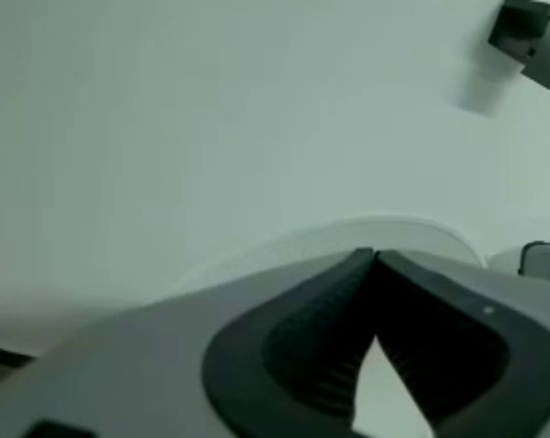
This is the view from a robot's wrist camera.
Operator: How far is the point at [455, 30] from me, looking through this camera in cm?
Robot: 37.0 centimetres.
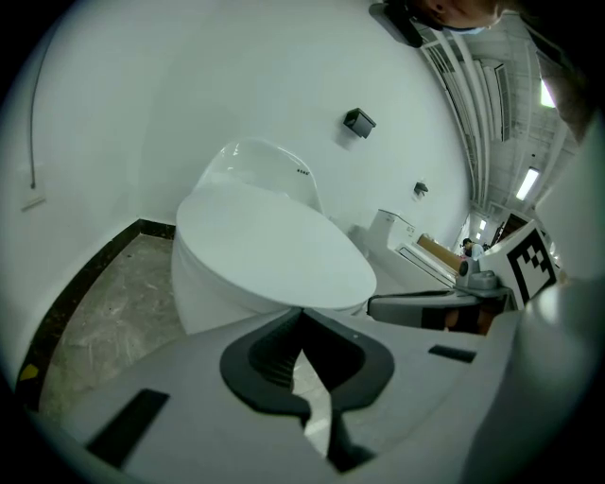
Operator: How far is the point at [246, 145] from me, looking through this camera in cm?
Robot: 41.3 centimetres.
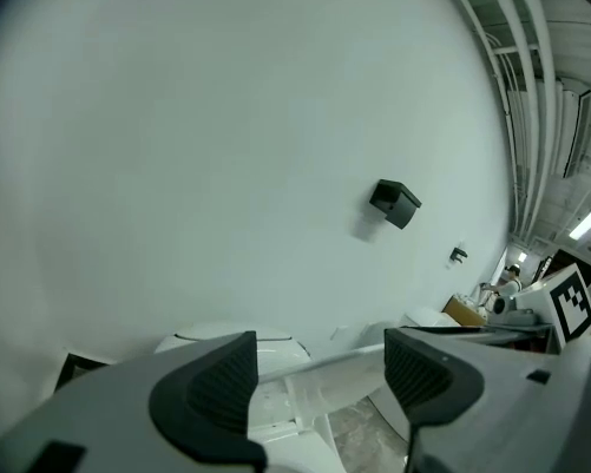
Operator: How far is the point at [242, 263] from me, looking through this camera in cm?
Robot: 52.2 centimetres.
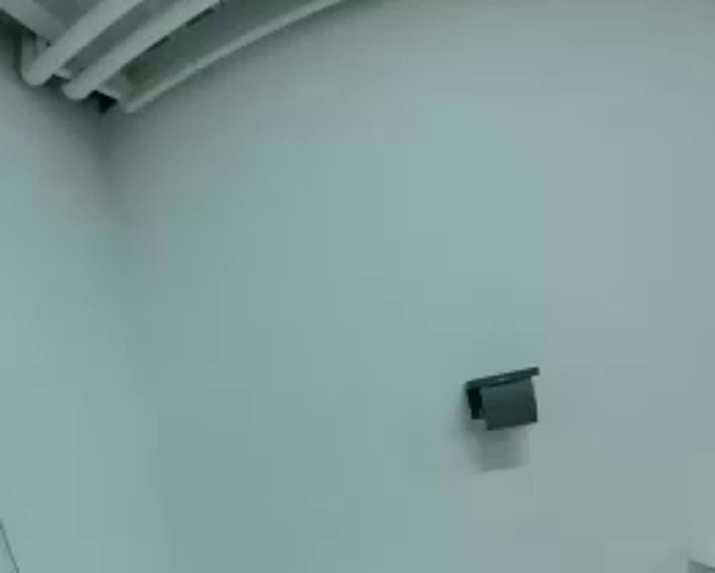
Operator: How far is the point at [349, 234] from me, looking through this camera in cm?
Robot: 142.3 centimetres.
